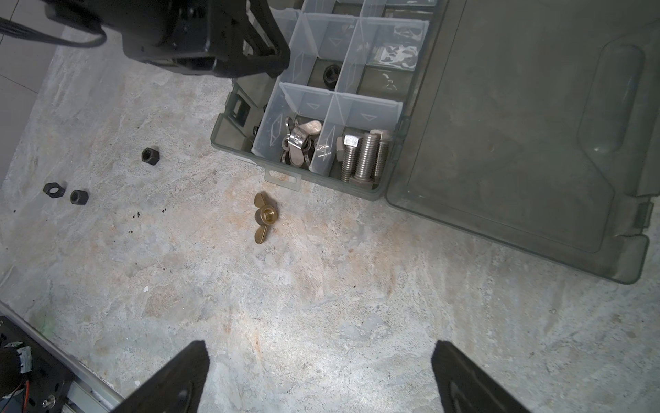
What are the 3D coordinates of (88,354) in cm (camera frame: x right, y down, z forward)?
(-33.8, 18.3, 33.7)

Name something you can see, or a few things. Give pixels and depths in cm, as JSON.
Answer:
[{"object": "screws", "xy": [362, 155], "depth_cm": 22.5}, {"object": "brass wing nut", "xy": [263, 215], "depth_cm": 26.7}]

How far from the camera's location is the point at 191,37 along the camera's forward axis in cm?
13.4

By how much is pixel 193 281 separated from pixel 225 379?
12.0cm

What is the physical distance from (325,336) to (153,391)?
8.04 inches

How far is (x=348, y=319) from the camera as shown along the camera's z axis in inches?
9.72

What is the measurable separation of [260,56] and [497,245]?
0.865 ft

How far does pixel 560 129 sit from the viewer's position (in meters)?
0.217

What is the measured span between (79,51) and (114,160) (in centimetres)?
25.6

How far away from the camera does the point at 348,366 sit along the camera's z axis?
0.241 meters

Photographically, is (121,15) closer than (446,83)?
Yes

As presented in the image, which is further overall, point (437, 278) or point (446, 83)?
point (446, 83)

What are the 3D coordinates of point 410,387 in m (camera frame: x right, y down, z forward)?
(0.089, 0.151, 0.223)

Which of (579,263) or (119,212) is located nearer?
(579,263)

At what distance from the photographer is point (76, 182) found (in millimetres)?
395

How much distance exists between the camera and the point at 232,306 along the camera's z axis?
28.5 cm

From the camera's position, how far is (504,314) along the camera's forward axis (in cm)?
21.1

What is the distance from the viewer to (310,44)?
271mm
